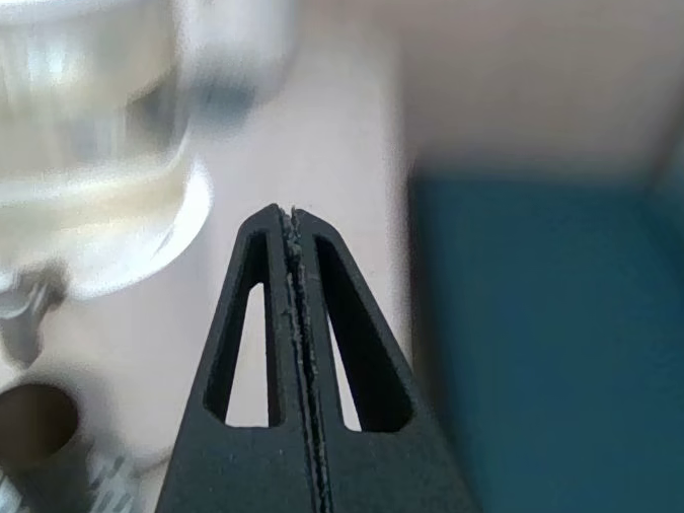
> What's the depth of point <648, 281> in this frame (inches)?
51.1 in
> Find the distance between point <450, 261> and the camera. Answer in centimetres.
133.1 cm
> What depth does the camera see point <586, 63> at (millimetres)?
1456 mm
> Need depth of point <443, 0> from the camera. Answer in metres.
1.363 m
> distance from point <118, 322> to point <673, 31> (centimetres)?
134.9 cm
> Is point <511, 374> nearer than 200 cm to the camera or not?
yes
